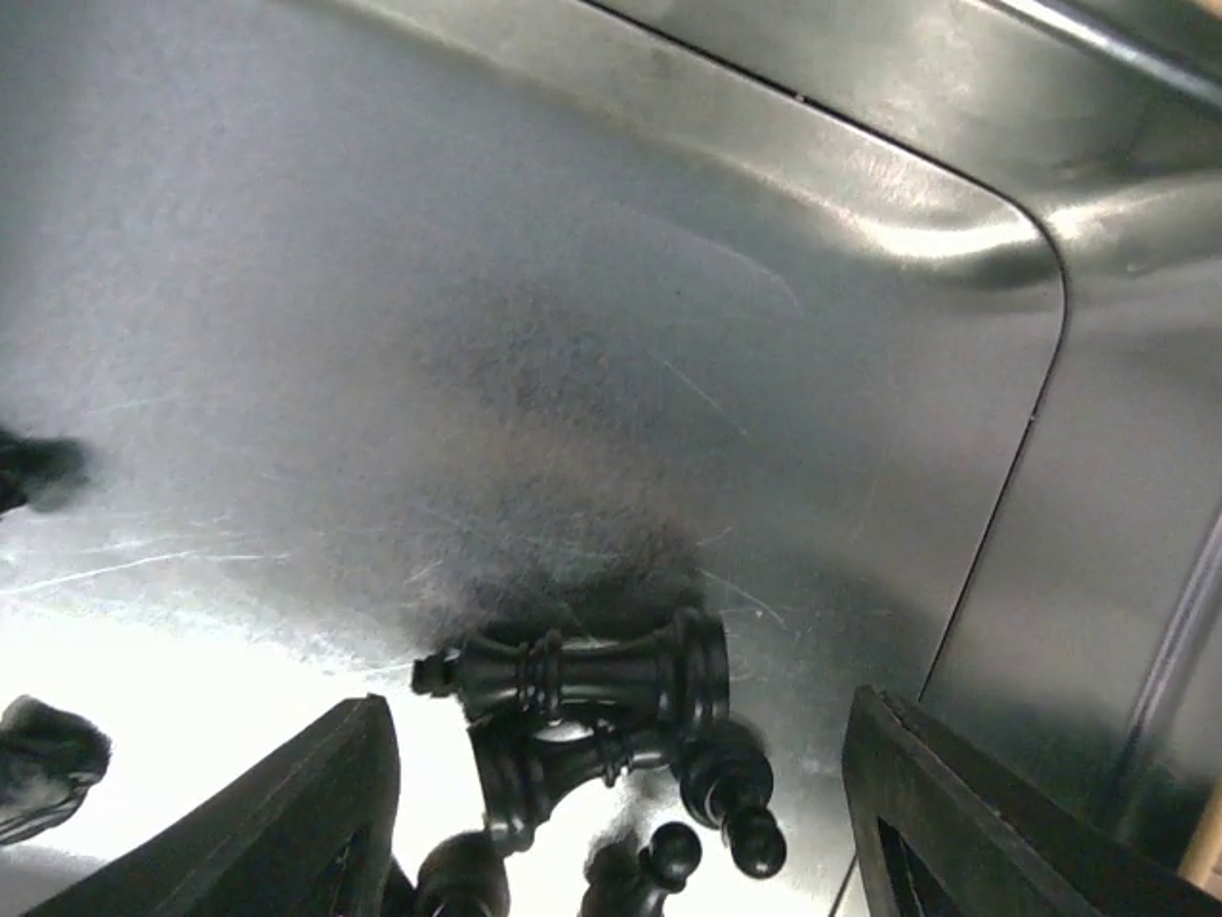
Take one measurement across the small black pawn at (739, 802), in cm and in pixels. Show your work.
True span ≈ 1.3 cm
Edge pixels: (701, 822), (771, 787)
Span in the image = √((771 − 701)² + (822 − 787)²) = 78 px
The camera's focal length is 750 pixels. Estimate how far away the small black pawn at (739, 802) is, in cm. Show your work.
Distance = focal length × true span / span in the image = 750 × 1.3 / 78 = 12.5 cm
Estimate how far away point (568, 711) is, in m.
0.11
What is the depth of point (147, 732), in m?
0.11
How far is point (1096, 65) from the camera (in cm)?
7.9
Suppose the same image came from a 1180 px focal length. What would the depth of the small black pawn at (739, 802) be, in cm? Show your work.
Distance = focal length × true span / span in the image = 1180 × 1.3 / 78 = 19.7 cm
